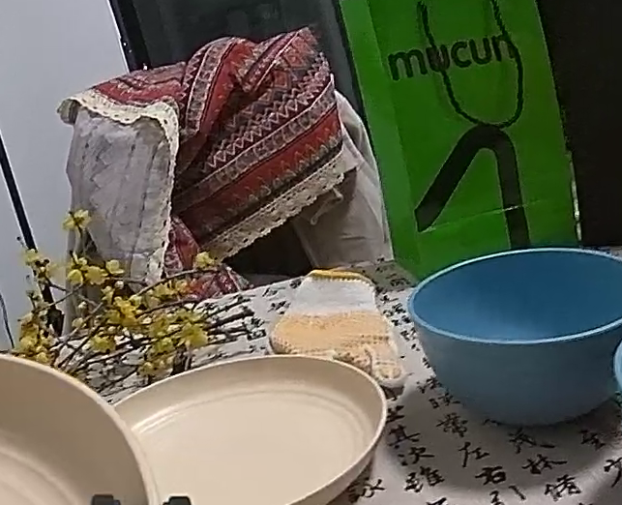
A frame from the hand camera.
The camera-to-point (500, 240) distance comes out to 68 centimeters.
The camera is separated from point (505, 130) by 65 centimeters.
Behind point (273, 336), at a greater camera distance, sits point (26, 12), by 121 centimeters.
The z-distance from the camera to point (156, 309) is 61 centimeters.
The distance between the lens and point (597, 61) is 62 centimeters.
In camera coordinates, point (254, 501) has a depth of 38 centimeters.
